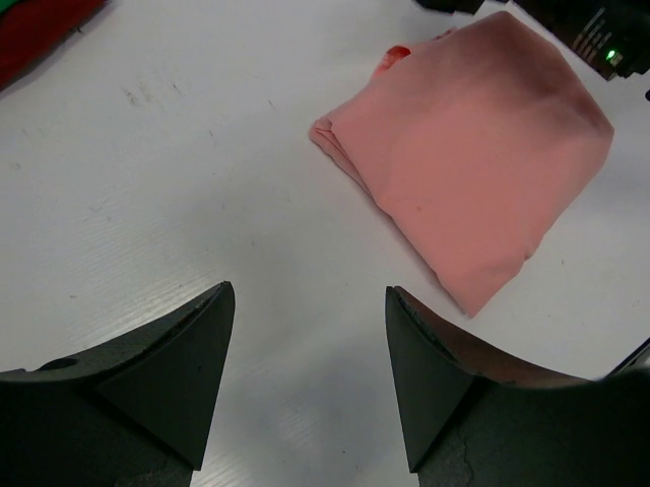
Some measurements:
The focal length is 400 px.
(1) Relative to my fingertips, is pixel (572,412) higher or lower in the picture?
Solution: In the picture, pixel (572,412) appears lower than the fingertips.
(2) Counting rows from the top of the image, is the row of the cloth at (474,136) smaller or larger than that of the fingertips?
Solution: The row number is smaller for the cloth at (474,136).
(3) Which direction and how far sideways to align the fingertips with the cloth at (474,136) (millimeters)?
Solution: Approximately 144 mm right.
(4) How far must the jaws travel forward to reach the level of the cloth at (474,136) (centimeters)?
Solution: Still 23.4 cm.
